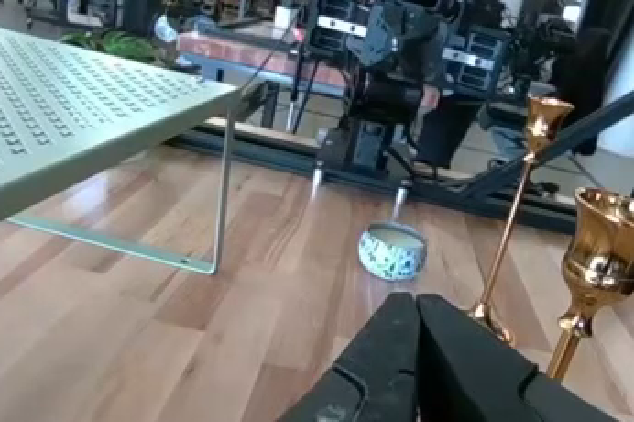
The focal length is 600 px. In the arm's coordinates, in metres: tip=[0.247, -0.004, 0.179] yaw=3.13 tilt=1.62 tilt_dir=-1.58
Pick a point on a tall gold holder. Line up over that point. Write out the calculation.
Tall gold holder: pixel (548, 111)
Spot straight below the gripper: below the image
Error right in the image: about 0.114 m
Error up in the image: about 0.307 m
Image right, in the arm's axes = (cos(yaw), sin(yaw)) = (cos(3.13), sin(3.13)) = (-1.000, 0.012)
Image up, in the arm's axes = (-sin(yaw), cos(yaw)) = (-0.012, -1.000)
Move = error right * image right + error up * image up = 0.114 * (-1.000, 0.012) + 0.307 * (-0.012, -1.000) = (-0.118, -0.306) m
Target = tip + move = (0.247, -0.004) + (-0.118, -0.306) = (0.129, -0.310) m
Length of the move = sqrt((-0.118)^2 + (-0.306)^2) = 0.328 m
Lined up before moving (within 0.02 m)? 0.328 >= 0.02, so no
